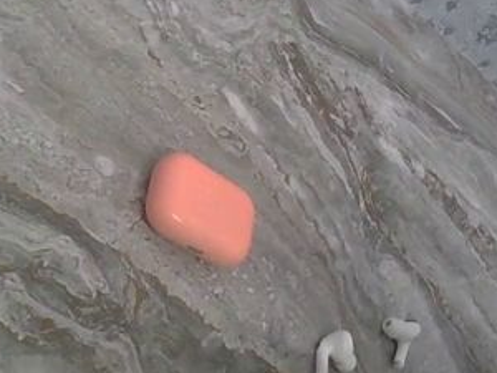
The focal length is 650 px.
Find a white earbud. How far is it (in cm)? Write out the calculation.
Location: (337, 343)
Edges: (315, 359), (354, 348)
Size in the image = √((354 - 315)² + (359 - 348)²) = 41 px
True size ≈ 2.3 cm
Distance from the camera = focal length × true size / size in the image = 650 × 2.3 / 41 = 36.5 cm
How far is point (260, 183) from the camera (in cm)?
37.4
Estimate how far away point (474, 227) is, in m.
0.521
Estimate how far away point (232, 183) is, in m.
0.328
